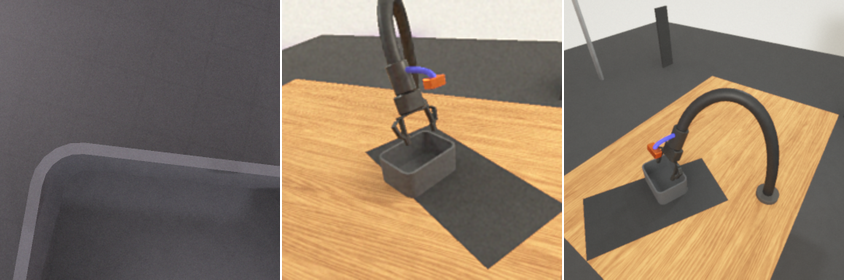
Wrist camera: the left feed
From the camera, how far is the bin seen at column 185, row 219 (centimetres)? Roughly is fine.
23 cm
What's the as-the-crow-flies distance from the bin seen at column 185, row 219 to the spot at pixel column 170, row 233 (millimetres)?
15 mm
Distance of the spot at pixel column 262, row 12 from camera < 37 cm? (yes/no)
yes
